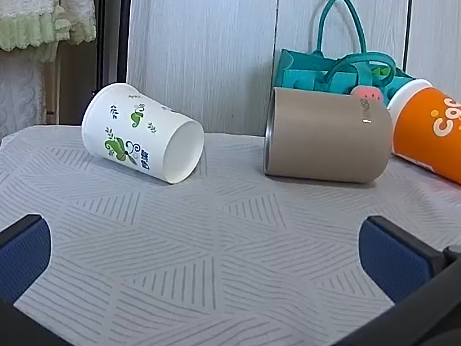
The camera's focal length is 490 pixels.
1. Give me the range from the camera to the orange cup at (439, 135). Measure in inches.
16.7 in, roughly.
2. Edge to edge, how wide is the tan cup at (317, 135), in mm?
Around 74 mm, I'd say.
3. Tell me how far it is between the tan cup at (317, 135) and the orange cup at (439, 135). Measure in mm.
Looks like 142 mm.
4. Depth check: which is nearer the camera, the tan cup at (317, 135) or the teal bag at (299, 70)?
The tan cup is nearer.
